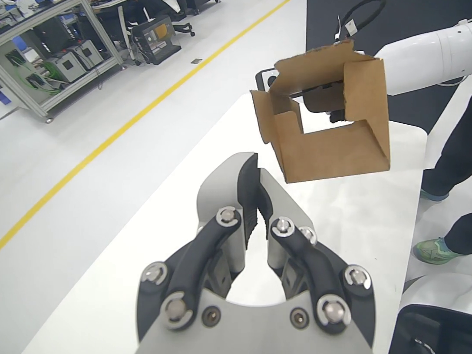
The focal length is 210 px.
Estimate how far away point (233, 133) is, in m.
0.656
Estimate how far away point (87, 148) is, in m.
1.805
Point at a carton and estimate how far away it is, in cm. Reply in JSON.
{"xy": [331, 157], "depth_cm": 16.1}
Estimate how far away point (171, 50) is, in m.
2.745
